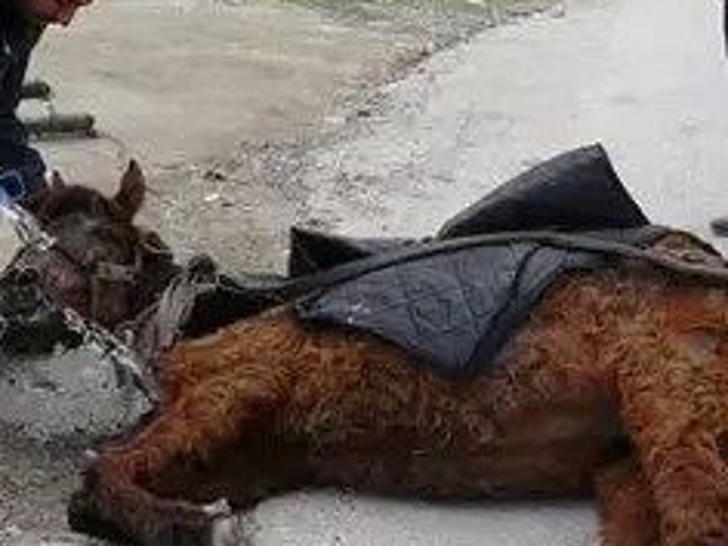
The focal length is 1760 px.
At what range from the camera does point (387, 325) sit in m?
4.04

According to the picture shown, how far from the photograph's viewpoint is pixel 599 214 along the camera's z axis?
434 centimetres

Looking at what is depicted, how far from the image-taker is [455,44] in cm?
1037

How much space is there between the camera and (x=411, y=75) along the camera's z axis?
9442 millimetres

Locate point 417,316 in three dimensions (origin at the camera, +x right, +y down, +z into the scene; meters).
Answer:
(0.12, 0.10, 4.05)

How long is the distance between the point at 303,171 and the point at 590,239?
3.33 meters

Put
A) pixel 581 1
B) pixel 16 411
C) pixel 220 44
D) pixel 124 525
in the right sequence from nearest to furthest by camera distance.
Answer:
1. pixel 124 525
2. pixel 16 411
3. pixel 220 44
4. pixel 581 1

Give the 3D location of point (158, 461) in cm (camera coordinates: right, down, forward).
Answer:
(-46, 43, 396)

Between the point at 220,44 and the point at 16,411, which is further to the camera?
the point at 220,44

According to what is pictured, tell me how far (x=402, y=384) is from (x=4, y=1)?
1393mm

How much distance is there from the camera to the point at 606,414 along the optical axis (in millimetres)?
4006

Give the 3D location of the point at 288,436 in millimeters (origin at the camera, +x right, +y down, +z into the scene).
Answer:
(-178, 387, 4157)

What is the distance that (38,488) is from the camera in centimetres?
432

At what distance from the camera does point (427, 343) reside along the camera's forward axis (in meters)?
4.00

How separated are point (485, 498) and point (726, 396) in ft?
2.13

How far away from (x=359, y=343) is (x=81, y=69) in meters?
5.56

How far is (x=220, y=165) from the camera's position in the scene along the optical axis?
7407mm

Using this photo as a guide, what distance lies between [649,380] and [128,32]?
693 centimetres

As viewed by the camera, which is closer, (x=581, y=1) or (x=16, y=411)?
(x=16, y=411)

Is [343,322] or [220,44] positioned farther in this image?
[220,44]

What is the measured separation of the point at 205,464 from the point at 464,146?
3.98 m

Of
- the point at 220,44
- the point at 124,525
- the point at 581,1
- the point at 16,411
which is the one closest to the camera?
the point at 124,525

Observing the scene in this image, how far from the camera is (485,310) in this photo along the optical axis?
4017 mm
